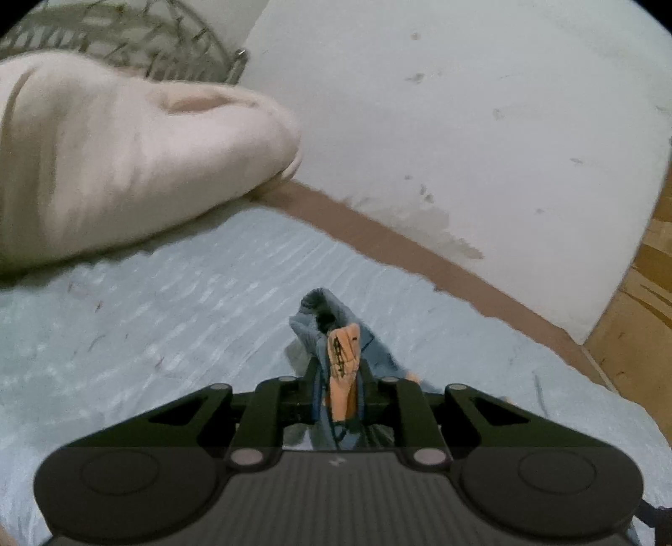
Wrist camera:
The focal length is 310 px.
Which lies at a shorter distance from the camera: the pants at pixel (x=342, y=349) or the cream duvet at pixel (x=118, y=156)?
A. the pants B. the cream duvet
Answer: A
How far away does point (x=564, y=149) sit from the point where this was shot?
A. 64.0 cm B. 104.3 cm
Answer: B
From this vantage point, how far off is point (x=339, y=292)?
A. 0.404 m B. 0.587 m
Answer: A
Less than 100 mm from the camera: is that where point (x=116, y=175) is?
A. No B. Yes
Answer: A
